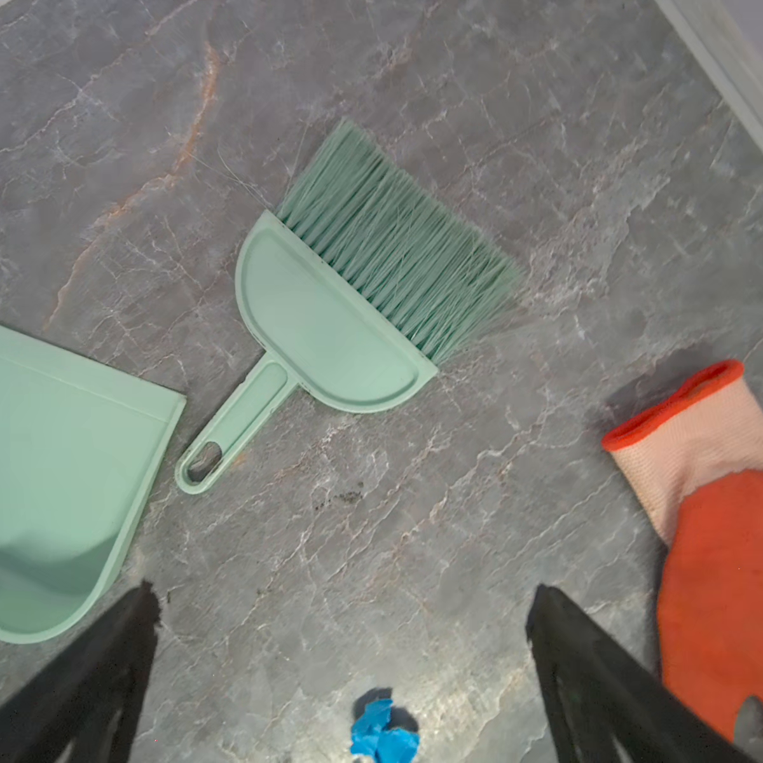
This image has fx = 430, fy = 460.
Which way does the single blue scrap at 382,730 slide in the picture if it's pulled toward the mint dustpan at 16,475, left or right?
left
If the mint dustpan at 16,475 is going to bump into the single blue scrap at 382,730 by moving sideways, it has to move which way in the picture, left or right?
right
